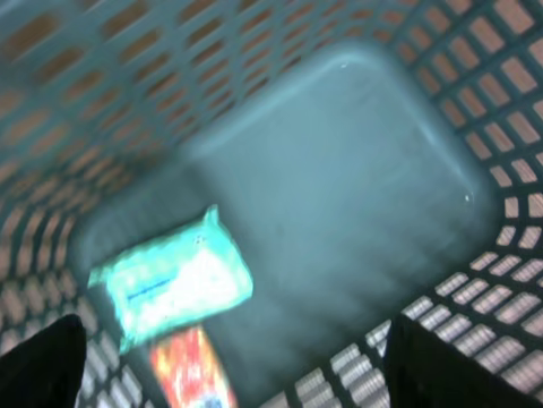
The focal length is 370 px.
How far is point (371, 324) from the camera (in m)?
0.327
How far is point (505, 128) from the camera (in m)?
0.283
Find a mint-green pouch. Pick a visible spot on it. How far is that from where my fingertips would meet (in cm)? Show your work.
Where the fingertips would meet: at (226, 335), depth ≈ 9.5 cm
Mint-green pouch: at (177, 279), depth ≈ 31.1 cm
Ahead = object depth - fingertip depth = 31.1 - 9.5 = 21.6 cm
Right of the fingertips ≈ -4.4 cm
Down from the fingertips ≈ 2.9 cm
Straight-line distance = √(ahead² + right² + down²) = √(21.6² + (-4.4)² + 2.9²) = 22.2 cm
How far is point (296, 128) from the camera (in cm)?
34.4
